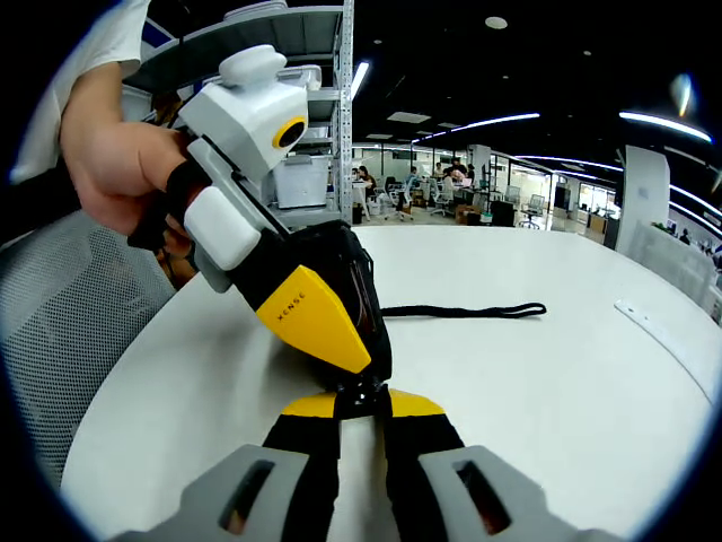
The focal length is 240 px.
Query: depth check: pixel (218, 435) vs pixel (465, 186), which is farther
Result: pixel (465, 186)
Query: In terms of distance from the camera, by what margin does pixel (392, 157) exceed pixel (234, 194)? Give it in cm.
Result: roughly 529.9 cm
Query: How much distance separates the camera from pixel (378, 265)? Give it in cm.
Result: roughly 31.0 cm
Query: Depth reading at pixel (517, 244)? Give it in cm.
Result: roughly 43.6 cm
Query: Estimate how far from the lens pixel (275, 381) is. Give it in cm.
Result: roughly 13.2 cm
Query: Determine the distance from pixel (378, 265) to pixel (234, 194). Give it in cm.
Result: roughly 23.7 cm
